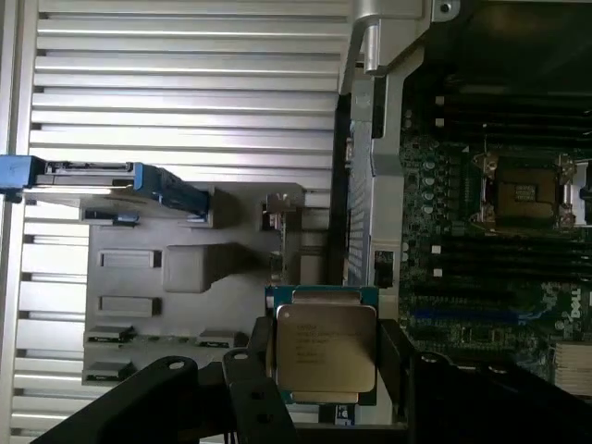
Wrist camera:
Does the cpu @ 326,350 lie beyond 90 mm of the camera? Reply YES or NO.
YES
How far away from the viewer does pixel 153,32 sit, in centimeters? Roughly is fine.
38 cm
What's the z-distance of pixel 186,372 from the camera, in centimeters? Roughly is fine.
9 cm
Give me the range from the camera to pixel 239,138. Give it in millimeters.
373 mm
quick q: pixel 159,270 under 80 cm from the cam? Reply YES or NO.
YES
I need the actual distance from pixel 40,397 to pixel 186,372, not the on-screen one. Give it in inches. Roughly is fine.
15 in
